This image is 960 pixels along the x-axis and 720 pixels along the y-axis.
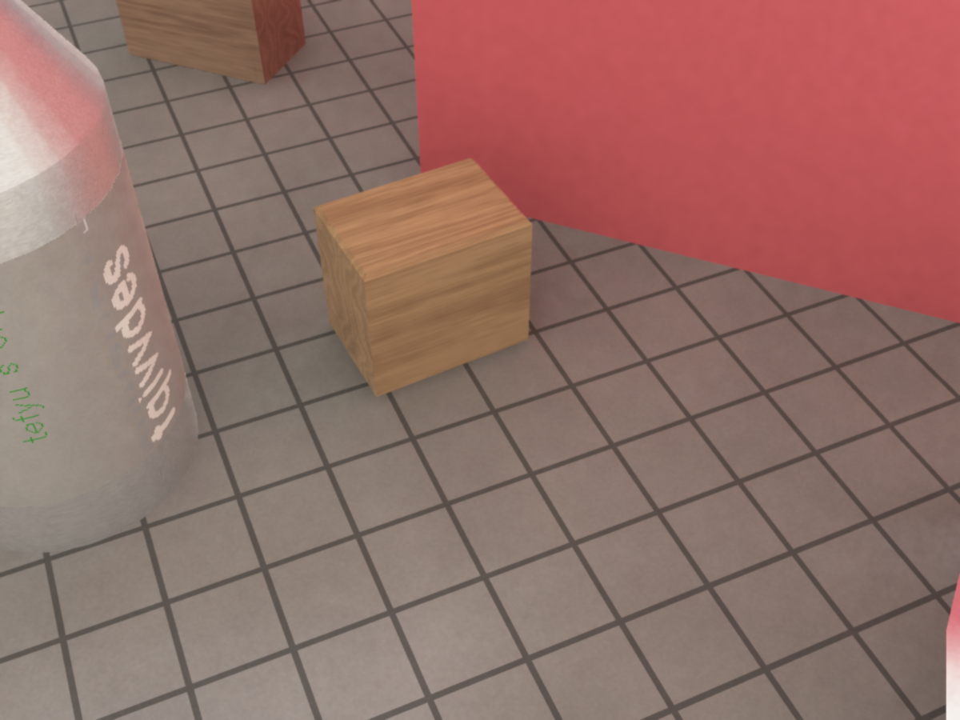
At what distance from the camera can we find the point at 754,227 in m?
0.272

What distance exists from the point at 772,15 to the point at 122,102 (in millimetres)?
199

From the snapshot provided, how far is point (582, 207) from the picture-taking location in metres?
0.288

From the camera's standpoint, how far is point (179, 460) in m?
0.232

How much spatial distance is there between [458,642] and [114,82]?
0.223m

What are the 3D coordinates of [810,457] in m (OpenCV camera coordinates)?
(0.071, 0.021, 0.239)

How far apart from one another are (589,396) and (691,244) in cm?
5.7

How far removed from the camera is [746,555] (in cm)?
22.1

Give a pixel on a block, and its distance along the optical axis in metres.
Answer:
[426, 274], 0.233 metres

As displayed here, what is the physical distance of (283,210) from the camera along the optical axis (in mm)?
300

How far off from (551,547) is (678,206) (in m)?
0.099

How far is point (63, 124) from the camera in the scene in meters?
0.174

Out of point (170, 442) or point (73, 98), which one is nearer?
point (73, 98)

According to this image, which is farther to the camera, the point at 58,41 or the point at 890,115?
the point at 890,115

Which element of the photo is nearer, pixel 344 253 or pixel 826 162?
pixel 344 253

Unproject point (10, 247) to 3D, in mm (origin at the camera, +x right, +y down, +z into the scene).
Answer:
(-73, -17, 173)

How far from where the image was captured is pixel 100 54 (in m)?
0.357

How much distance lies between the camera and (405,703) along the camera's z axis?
19.9 centimetres
